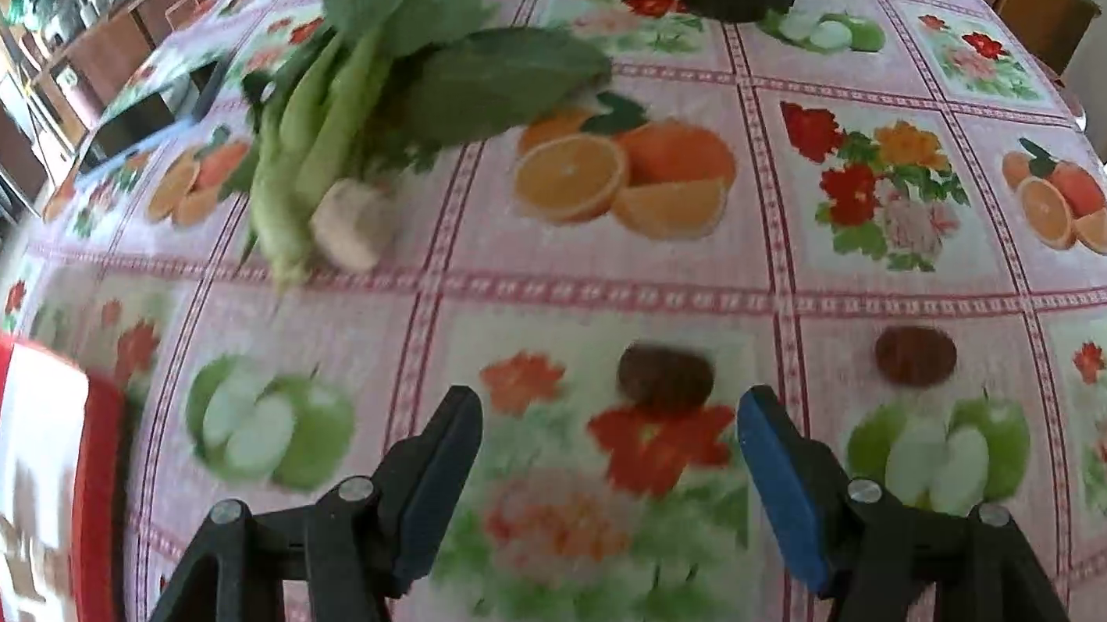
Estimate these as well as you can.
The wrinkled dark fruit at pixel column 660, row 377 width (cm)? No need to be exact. The estimated width of the wrinkled dark fruit at pixel column 660, row 377 is 2 cm.
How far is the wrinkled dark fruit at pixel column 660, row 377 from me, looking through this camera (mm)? The wrinkled dark fruit at pixel column 660, row 377 sits 143 mm from the camera.
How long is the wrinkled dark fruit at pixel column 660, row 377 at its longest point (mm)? Judging from the image, the wrinkled dark fruit at pixel column 660, row 377 is about 30 mm long.
